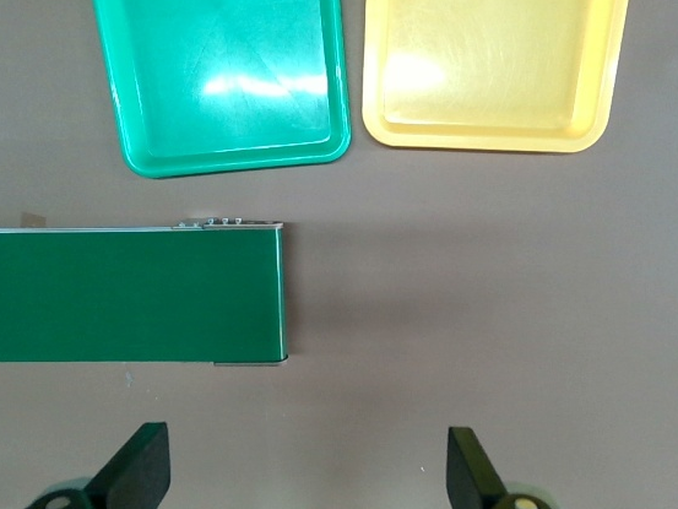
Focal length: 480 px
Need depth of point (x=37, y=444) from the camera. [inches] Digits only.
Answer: 25.2
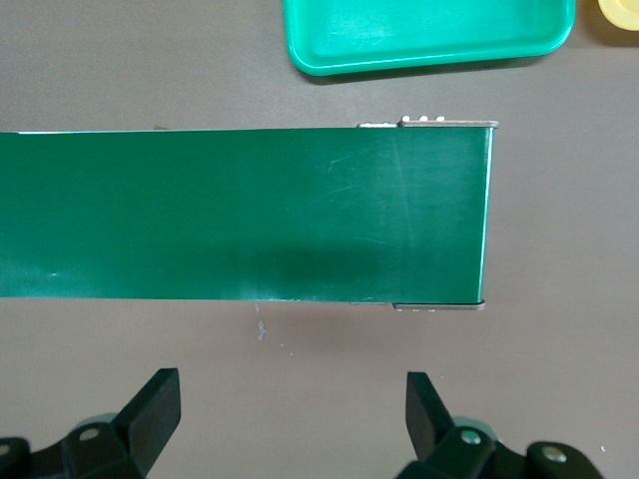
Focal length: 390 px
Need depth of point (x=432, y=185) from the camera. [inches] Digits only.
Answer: 12.6
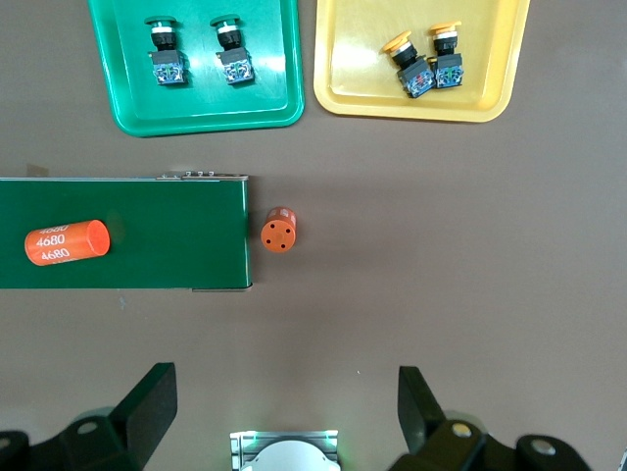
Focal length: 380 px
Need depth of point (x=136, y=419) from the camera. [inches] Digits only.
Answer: 4.6
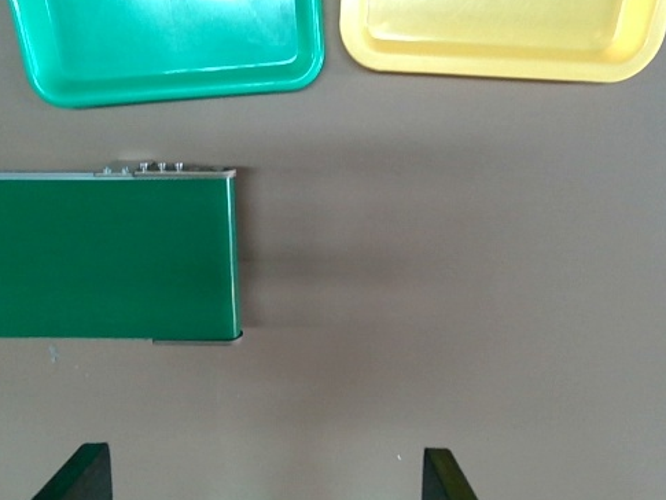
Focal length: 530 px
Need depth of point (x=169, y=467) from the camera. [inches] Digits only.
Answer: 24.3
